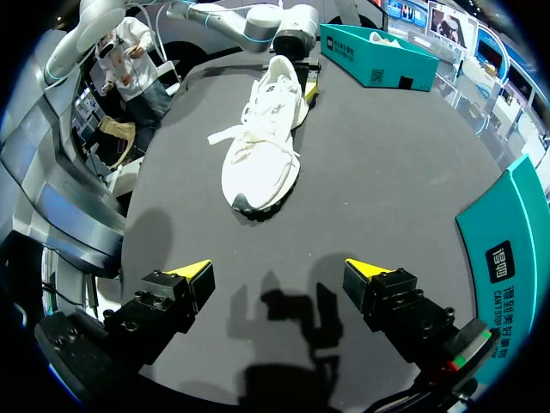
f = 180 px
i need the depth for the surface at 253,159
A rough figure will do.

About 9 in.

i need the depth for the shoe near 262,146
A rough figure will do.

About 9 in.

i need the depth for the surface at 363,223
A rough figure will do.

About 9 in.

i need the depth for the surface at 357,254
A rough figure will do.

About 8 in.

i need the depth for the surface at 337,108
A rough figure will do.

About 14 in.

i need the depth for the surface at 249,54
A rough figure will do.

About 26 in.

